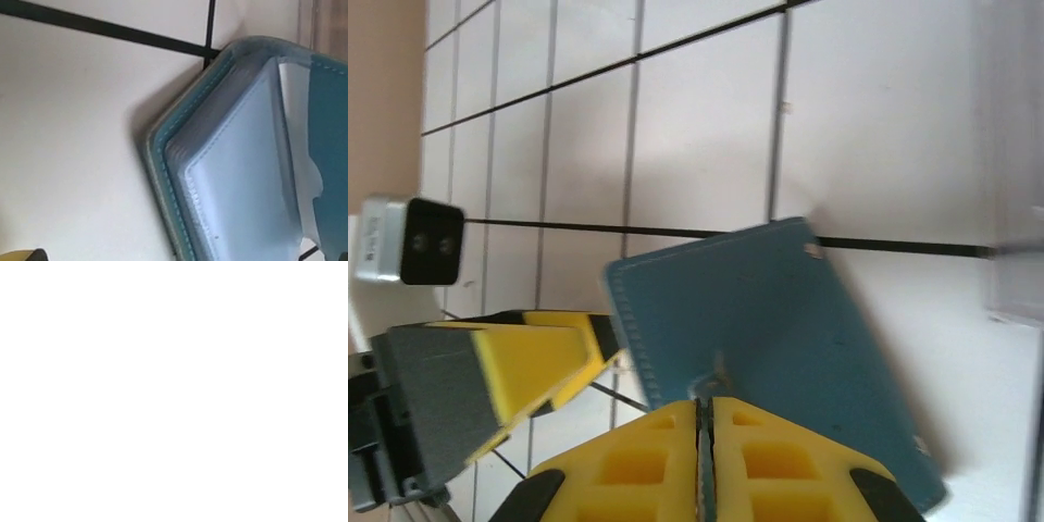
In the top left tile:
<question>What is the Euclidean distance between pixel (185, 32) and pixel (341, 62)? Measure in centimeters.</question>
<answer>The distance is about 5.2 centimeters.</answer>
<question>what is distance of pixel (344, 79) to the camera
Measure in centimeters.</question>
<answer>Close to 14.9 centimeters.</answer>
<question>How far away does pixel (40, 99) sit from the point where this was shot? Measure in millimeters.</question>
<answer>Roughly 106 millimeters from the viewpoint.</answer>
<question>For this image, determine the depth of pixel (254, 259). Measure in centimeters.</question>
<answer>17.1 centimeters from the camera.</answer>
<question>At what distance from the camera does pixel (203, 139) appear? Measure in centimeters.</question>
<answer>Approximately 13.5 centimeters.</answer>
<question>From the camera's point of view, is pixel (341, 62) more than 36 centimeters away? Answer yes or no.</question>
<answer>No</answer>
